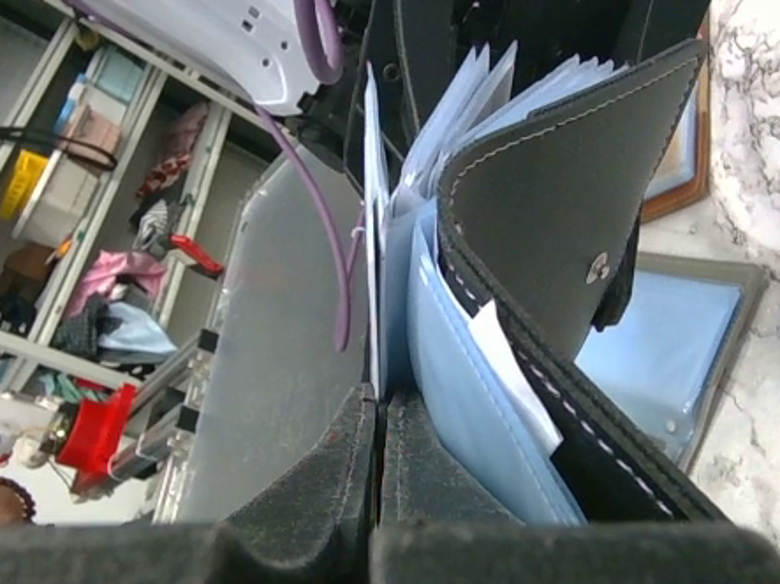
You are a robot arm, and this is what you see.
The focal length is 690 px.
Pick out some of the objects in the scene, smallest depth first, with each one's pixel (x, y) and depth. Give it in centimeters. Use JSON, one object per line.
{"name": "white plastic bin", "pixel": [53, 211], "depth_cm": 222.6}
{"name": "pink cloth", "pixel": [148, 271], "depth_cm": 232.4}
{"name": "pink cloth", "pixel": [182, 136], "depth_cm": 303.2}

